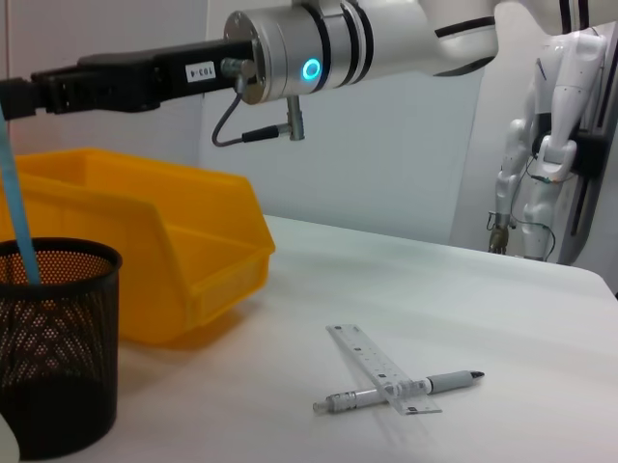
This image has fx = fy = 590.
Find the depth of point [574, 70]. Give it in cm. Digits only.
173.4
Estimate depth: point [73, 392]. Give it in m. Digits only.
0.328
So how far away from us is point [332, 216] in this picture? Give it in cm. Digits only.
89.7
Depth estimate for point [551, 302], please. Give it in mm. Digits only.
653
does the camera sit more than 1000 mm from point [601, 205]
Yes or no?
yes
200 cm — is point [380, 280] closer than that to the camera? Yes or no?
yes
